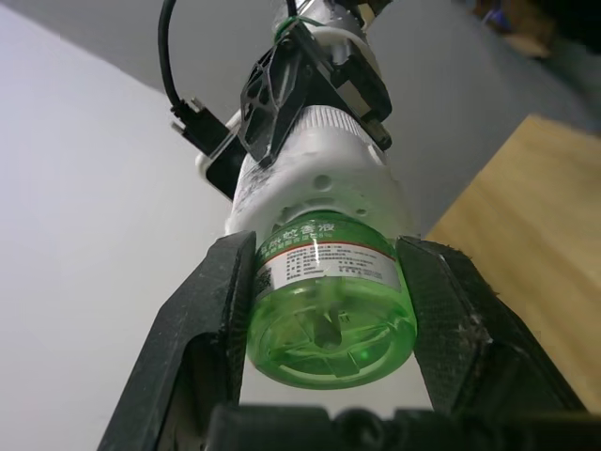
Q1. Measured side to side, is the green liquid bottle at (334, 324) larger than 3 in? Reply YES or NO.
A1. NO

